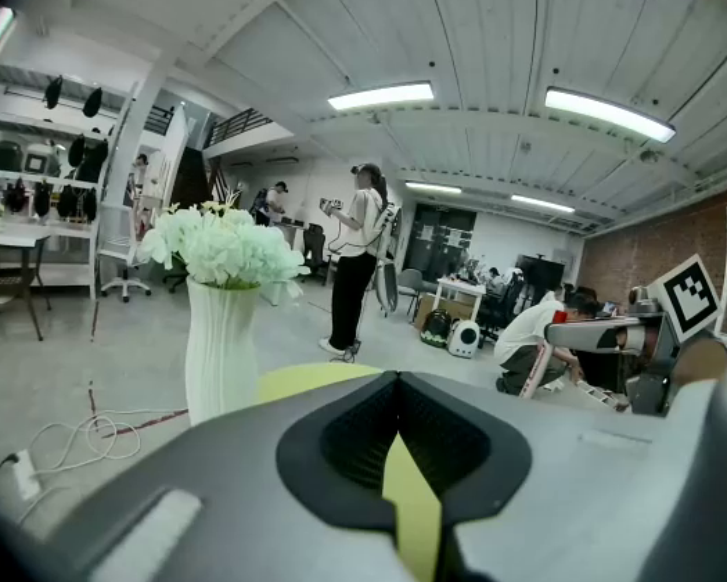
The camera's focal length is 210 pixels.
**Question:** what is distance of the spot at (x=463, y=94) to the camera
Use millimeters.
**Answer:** 1524mm

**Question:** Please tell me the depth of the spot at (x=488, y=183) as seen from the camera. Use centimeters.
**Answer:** 329.6cm

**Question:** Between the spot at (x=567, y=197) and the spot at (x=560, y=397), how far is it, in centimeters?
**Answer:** 361.2cm

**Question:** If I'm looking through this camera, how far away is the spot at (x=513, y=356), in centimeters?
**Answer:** 130.0cm

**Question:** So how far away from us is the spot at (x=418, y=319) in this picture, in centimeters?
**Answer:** 268.3cm

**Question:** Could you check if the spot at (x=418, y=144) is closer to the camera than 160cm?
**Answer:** no

